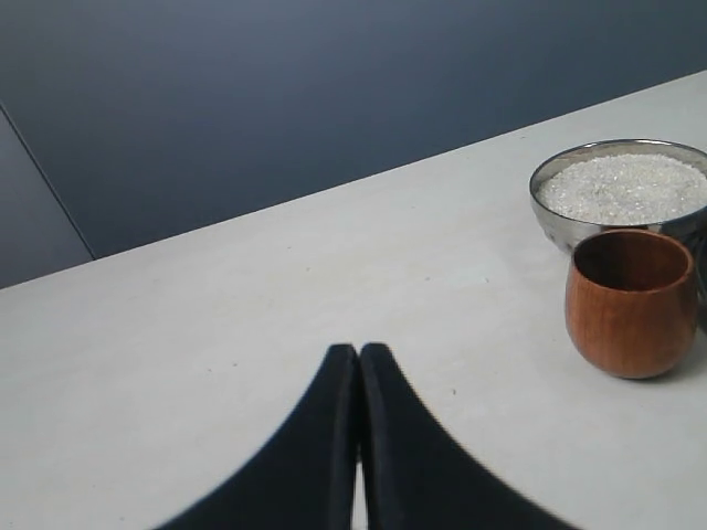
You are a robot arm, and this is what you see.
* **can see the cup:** yes
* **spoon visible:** no
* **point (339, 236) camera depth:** 57.6 centimetres
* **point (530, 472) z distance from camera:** 31.4 centimetres
